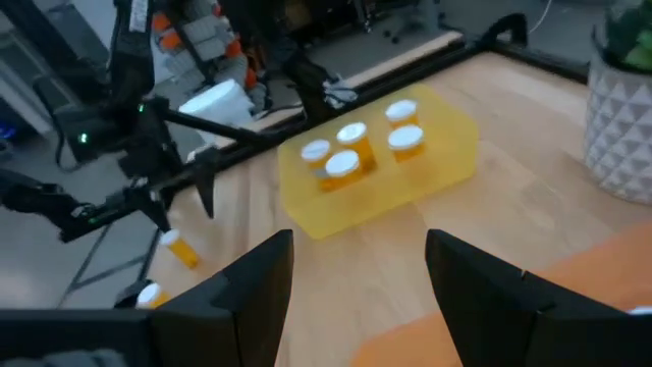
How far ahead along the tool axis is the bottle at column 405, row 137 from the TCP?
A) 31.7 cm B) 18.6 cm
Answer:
A)
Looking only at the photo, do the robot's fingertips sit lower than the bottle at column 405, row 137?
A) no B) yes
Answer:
B)
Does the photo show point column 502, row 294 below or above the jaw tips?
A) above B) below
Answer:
B)
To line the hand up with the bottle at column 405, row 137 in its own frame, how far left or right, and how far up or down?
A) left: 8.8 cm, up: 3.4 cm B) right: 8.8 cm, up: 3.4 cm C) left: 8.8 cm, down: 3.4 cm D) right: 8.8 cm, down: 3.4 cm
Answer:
D)
